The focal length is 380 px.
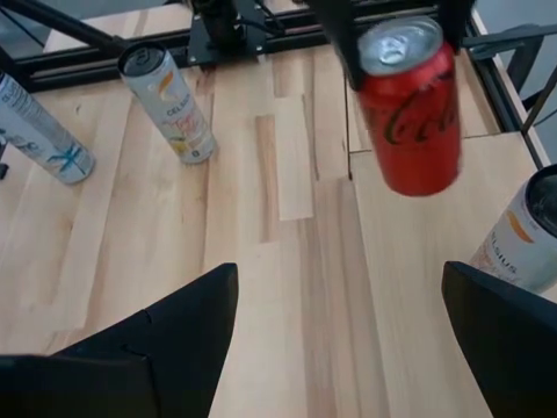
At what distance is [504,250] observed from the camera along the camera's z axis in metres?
0.248

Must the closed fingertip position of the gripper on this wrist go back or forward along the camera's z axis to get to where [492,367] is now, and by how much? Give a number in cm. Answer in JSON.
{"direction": "back", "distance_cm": 2.9}

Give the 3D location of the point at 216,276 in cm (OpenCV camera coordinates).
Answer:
(-1.5, 1.7, 9.6)

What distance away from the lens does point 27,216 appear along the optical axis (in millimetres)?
542

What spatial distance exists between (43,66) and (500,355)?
0.800m

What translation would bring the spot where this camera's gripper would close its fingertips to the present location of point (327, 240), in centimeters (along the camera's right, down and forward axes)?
(3.9, 1.9, 33.4)

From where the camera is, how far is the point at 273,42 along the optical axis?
0.607 meters

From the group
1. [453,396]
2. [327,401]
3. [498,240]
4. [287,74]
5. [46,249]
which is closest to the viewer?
[498,240]

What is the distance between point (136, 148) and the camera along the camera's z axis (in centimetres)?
56.8

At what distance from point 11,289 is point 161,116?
0.285m

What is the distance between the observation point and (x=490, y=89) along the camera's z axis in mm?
491

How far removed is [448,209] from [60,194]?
1.668ft

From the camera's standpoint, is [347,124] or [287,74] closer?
[347,124]

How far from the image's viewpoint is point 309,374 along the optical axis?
14.79 inches

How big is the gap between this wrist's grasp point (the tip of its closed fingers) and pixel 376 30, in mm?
199

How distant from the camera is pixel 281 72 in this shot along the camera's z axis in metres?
0.592

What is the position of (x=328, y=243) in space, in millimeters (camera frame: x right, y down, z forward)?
(60, 40, 440)

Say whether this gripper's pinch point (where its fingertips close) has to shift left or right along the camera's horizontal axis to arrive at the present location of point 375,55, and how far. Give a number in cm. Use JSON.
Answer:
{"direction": "right", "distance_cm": 4.2}

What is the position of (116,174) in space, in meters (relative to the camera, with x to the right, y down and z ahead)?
(-0.226, -0.048, 0.549)

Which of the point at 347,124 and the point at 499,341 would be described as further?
the point at 347,124

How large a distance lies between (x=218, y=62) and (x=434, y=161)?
44.1 cm

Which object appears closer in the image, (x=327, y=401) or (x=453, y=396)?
(x=453, y=396)

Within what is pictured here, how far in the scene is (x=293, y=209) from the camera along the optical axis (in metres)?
0.470

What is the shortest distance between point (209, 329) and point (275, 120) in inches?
19.13

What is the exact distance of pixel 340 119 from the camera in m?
0.526

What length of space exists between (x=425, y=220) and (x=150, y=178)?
0.365 metres

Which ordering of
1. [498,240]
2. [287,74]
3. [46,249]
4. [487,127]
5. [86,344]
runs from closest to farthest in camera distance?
[86,344] < [498,240] < [487,127] < [46,249] < [287,74]
